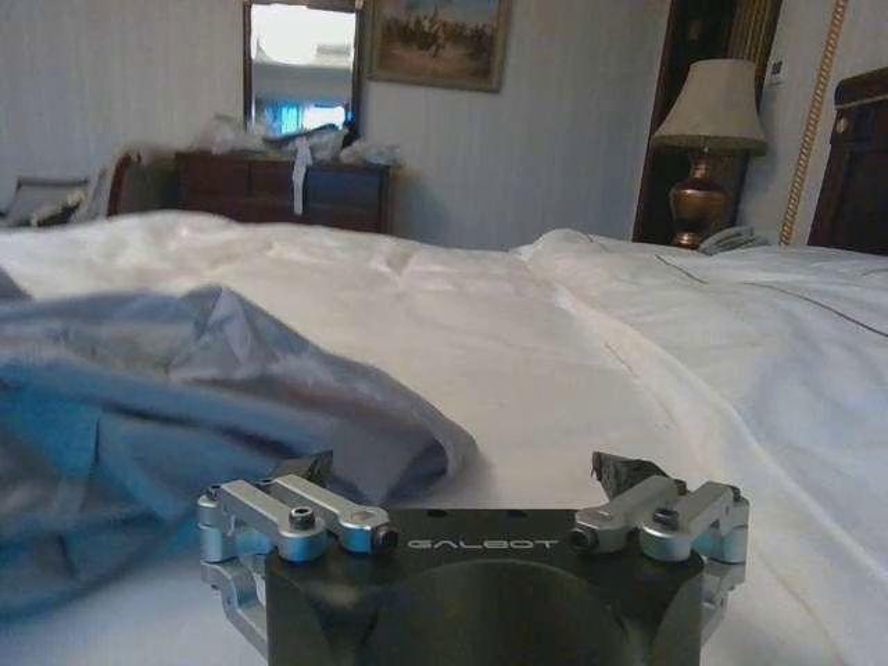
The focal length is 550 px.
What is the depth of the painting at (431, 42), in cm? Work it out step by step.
Physical size ≈ 78.6 cm
Opposite edges: (373, 40), (504, 46)
Apparent size = sqrt((504 - 373)^2 + (46 - 40)^2) = 131 px
Distance from the camera = focal length * physical size / apparent size = 550 * 78.6 / 131 = 330.0 cm
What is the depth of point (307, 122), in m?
3.338
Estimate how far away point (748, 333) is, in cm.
42.1
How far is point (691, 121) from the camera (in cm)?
205.0
